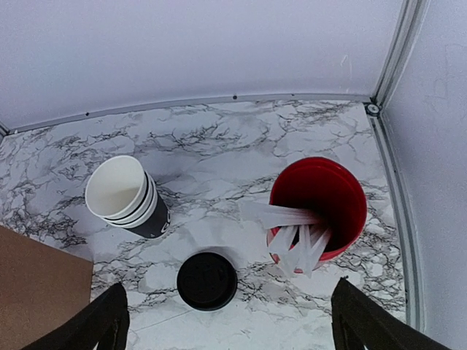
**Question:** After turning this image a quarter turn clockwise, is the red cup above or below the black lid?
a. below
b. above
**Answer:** a

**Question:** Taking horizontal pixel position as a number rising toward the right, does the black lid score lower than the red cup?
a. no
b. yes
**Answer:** b

